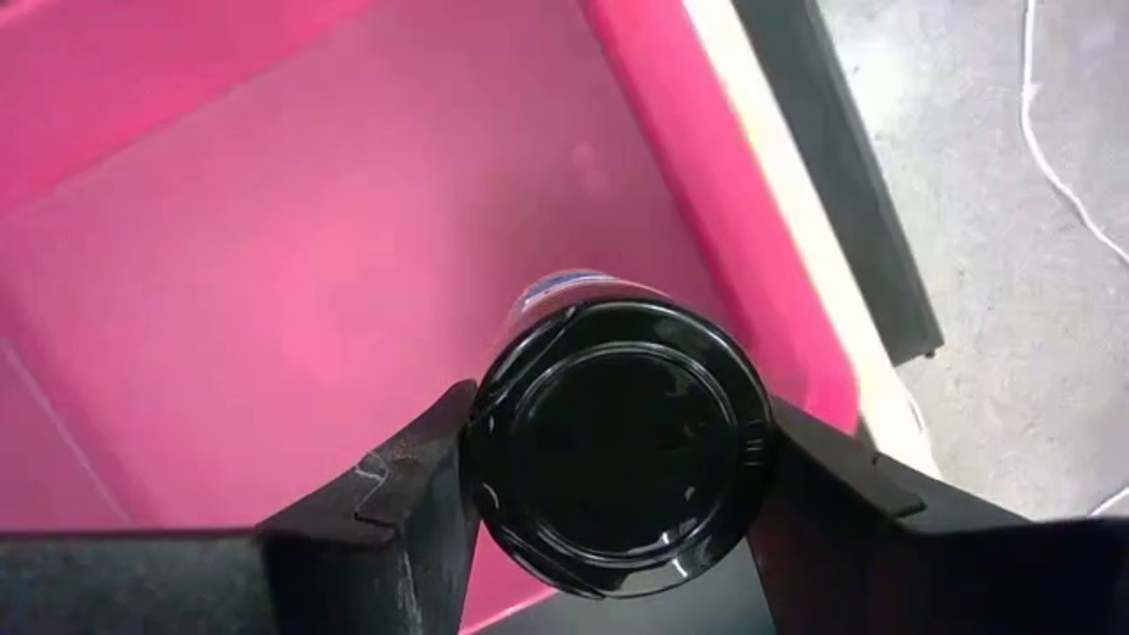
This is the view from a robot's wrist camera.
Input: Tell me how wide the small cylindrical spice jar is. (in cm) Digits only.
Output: 4.5
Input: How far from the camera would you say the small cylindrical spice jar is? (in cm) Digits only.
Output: 8.6
